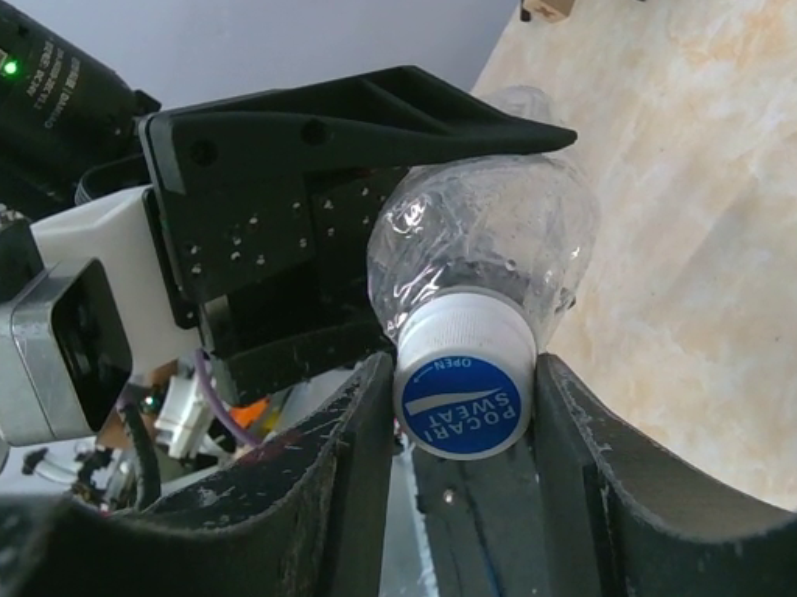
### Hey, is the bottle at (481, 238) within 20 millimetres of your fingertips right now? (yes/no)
no

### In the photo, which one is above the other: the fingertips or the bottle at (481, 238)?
the bottle at (481, 238)

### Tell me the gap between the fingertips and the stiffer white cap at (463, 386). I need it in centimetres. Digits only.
2

